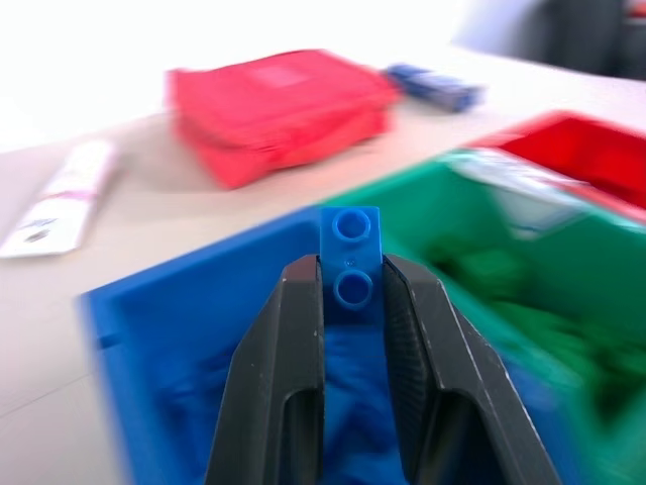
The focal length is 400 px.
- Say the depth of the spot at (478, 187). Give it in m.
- Approx. 0.254 m
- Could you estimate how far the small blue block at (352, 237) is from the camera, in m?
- Approx. 0.092 m
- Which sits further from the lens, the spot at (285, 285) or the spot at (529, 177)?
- The spot at (529, 177)
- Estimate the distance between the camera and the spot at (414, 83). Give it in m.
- Approx. 0.584 m
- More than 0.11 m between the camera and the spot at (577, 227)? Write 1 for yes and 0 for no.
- 1
